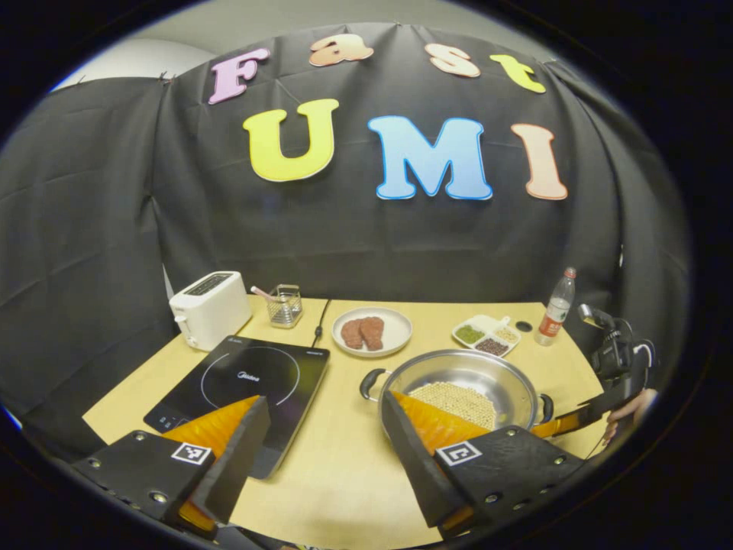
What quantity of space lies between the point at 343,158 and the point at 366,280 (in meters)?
0.469

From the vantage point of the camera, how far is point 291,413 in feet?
1.107

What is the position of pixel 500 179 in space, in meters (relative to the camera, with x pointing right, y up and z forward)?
(0.460, 0.352, 0.666)

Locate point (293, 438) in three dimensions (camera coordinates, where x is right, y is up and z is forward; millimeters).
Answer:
(-103, -299, 297)

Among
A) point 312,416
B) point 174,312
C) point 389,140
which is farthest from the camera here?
point 389,140

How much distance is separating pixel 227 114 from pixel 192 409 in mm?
1069

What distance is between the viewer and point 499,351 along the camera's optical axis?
53.4 centimetres

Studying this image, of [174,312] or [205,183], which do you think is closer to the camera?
[174,312]

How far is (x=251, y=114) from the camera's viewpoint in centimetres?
63.1

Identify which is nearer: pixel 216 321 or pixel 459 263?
pixel 216 321

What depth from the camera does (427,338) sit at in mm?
639

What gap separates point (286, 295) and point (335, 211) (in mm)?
342

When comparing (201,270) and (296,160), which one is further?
(201,270)

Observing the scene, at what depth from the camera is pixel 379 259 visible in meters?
0.808

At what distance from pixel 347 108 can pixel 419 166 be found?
322 mm

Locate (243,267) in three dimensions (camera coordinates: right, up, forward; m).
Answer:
(-0.472, 0.034, 0.860)

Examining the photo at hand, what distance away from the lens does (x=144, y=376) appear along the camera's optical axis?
0.385 meters

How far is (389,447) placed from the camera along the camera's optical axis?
0.316 meters

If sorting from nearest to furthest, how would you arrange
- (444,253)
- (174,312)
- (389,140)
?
(174,312)
(389,140)
(444,253)

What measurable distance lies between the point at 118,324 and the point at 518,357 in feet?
4.501

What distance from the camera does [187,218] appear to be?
78.6 cm

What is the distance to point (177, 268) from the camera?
86.8 cm

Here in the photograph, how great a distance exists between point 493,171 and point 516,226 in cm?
22.2
